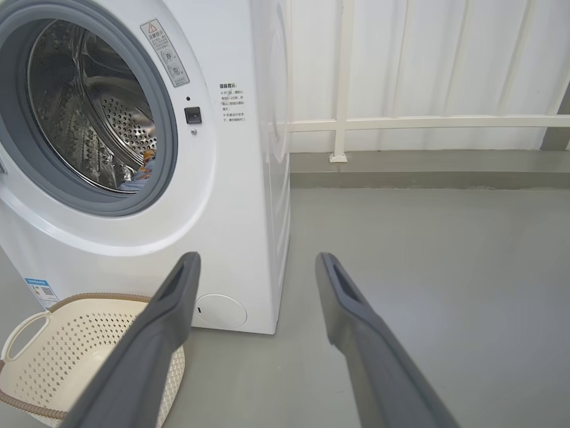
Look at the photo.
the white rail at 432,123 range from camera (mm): 1089
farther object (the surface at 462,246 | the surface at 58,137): surface at 462,246
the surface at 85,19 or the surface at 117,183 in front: surface at 85,19
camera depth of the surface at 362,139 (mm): 1216
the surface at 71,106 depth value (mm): 600
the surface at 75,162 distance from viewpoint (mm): 527
